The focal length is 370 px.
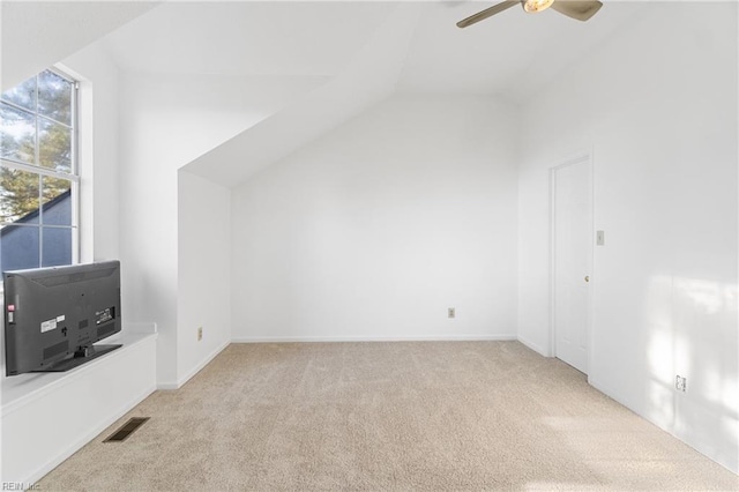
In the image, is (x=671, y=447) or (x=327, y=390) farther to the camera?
(x=327, y=390)

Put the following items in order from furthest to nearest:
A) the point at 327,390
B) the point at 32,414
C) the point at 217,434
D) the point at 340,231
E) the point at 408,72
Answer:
the point at 340,231
the point at 408,72
the point at 327,390
the point at 217,434
the point at 32,414

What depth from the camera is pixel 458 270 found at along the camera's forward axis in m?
4.53

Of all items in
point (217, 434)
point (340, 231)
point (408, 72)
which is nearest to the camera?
point (217, 434)

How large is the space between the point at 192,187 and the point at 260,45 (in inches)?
53.9

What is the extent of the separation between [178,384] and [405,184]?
10.3ft

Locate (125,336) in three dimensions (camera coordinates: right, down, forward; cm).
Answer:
(-196, 73, 296)

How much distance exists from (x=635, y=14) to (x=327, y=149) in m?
3.05

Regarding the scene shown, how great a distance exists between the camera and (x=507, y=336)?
4516 millimetres

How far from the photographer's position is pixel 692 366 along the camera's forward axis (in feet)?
7.20

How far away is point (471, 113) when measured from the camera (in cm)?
450

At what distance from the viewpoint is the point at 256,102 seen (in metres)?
3.12

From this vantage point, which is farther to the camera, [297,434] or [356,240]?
[356,240]

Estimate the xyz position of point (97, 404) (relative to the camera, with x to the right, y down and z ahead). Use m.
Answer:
(-1.73, 1.01, 2.36)

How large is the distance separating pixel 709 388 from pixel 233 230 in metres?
4.36

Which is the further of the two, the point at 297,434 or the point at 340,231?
the point at 340,231

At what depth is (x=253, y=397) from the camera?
9.45ft

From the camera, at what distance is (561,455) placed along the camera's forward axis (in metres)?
2.10

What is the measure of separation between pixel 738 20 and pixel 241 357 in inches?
176

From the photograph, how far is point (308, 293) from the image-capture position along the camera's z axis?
4.47 metres

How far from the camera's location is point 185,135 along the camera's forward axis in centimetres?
307

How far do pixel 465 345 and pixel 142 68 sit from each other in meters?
4.16

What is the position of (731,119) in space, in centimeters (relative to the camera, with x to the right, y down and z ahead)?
(194, -68, 198)
